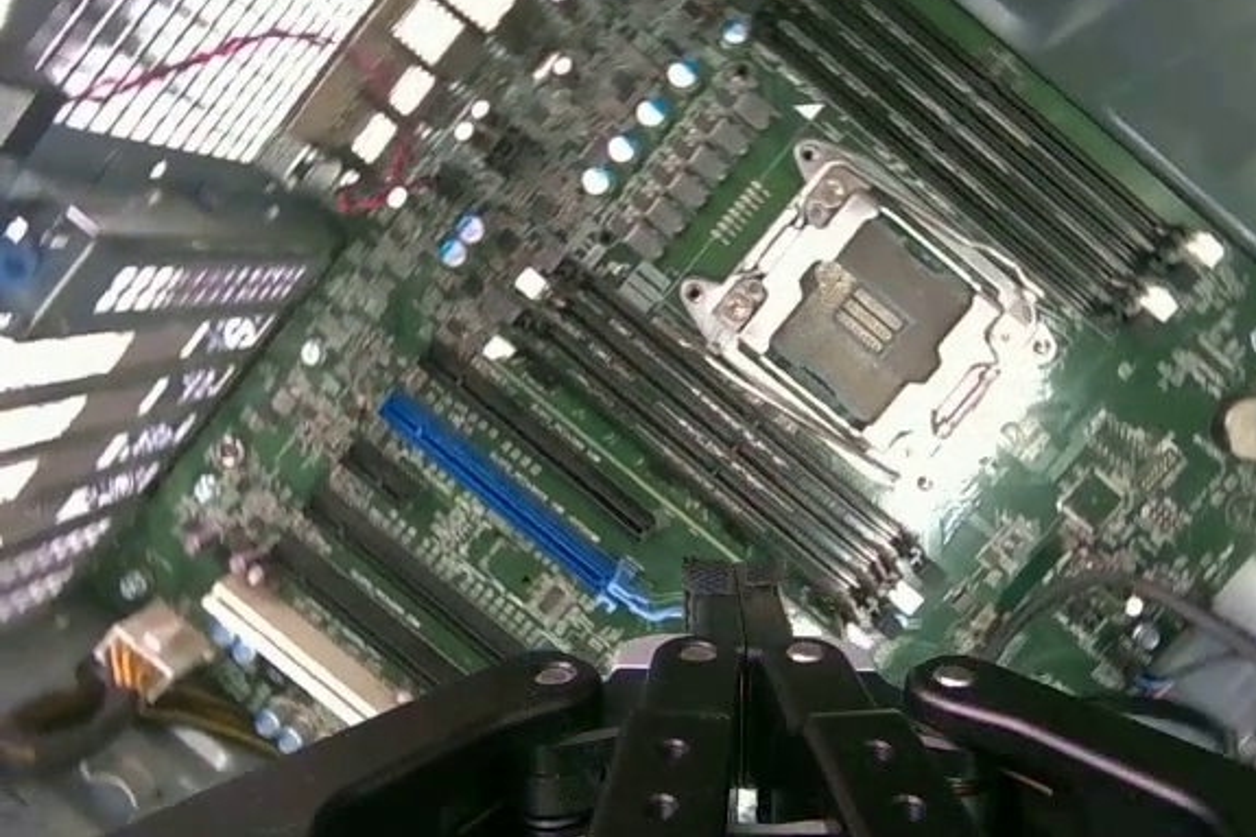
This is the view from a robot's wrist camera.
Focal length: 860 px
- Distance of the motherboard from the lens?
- 27.0 centimeters
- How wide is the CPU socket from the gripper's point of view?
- 9.7 centimeters
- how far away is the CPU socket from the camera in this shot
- 26.9 centimeters
